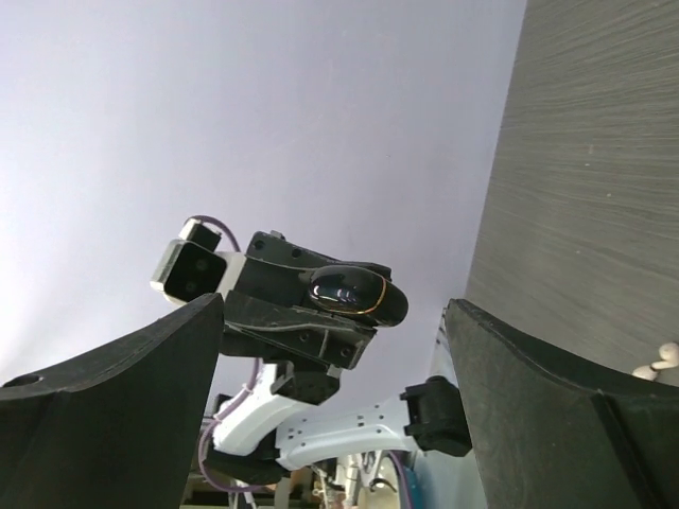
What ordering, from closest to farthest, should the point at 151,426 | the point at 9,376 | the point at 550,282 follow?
the point at 151,426
the point at 550,282
the point at 9,376

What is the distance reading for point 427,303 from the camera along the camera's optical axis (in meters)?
0.858

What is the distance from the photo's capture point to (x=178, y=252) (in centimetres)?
29.4

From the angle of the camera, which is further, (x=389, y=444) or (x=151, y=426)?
(x=389, y=444)

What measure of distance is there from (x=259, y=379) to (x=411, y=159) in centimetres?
48.6

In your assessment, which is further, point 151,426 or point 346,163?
point 346,163

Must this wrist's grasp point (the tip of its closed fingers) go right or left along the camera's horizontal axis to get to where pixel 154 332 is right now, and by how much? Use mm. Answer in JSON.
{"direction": "left", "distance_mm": 44}

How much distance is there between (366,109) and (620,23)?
389 mm

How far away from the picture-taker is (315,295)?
21.3 centimetres

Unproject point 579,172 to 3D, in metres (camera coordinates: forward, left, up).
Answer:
(0.490, -0.284, 0.097)

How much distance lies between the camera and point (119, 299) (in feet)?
2.581

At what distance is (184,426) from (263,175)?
67.4 cm

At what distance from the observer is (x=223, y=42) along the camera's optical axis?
2.244ft

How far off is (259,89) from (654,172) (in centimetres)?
58.0

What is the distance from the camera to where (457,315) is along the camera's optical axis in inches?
5.28

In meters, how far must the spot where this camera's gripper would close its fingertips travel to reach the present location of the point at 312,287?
0.067

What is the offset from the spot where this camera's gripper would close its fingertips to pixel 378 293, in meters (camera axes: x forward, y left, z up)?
(0.053, -0.021, -0.001)

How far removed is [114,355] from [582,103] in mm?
569

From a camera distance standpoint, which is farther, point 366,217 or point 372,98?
point 366,217

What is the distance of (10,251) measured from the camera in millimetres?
740

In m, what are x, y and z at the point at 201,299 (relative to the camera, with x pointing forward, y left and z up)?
(0.136, 0.046, -0.015)

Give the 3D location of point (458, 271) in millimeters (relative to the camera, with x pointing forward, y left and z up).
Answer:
(844, -239, -37)

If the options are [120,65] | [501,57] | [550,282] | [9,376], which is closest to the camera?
[550,282]

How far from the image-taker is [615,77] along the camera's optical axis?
0.447 m

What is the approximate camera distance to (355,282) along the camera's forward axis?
203 mm

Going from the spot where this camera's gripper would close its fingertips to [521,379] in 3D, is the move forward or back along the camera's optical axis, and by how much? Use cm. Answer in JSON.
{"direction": "back", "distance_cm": 6.2}

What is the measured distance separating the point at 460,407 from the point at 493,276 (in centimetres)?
23.2
